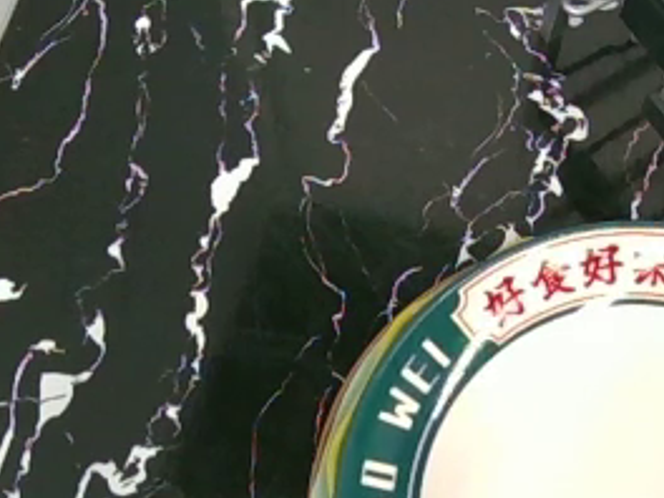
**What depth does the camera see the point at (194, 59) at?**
It's about 45.0 centimetres away.

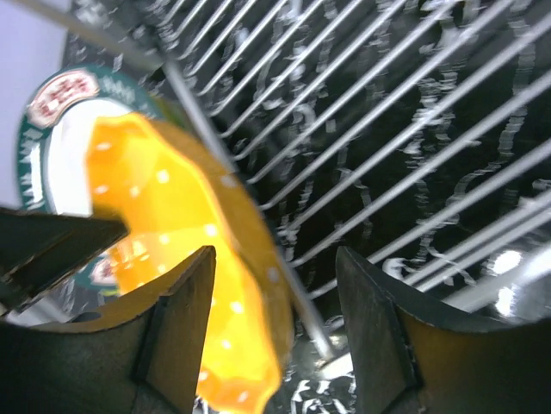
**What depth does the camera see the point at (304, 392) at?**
It's about 27.3 centimetres away.

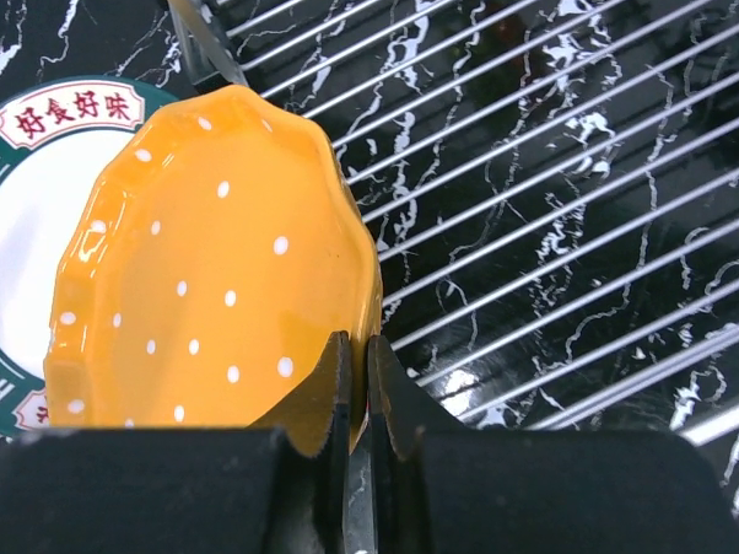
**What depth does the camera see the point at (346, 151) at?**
It's about 32.1 centimetres away.

